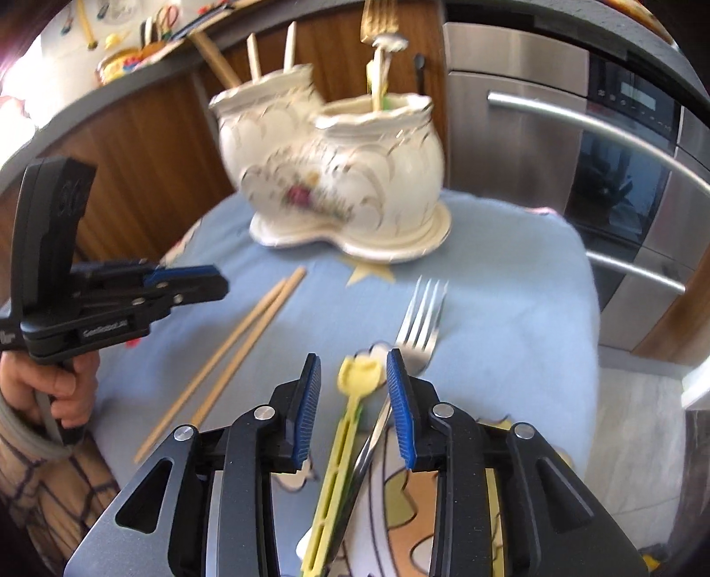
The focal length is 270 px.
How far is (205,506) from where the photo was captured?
51 millimetres

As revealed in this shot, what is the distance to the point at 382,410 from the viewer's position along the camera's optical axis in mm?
139

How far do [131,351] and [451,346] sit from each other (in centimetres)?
27.8

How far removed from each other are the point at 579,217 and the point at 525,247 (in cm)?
27.3

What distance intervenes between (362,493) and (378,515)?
0.048 feet

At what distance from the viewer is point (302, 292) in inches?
8.25

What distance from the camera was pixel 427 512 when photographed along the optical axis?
3.91 inches

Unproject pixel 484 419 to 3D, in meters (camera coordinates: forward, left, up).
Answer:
(0.126, -0.070, -0.069)

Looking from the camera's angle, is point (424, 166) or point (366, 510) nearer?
point (366, 510)

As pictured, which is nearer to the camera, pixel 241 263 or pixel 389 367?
pixel 389 367

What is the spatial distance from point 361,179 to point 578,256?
0.672 ft

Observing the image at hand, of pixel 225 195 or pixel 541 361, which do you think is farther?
pixel 225 195

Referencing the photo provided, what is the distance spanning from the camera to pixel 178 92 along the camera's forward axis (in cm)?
34.3

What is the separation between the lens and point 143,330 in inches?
4.53

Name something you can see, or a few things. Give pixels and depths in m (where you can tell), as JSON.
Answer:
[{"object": "yellow flower-topped utensil", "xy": [353, 400], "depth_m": 0.144}, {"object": "white double-pot ceramic holder", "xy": [329, 178], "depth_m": 0.161}, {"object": "steel oven", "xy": [576, 147]}, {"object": "silver fork", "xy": [422, 320], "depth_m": 0.176}]

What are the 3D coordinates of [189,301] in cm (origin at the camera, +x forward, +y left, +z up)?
(15.4, 10.7, -0.5)

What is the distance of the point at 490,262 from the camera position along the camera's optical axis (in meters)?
0.196

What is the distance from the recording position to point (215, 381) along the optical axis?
0.543 ft
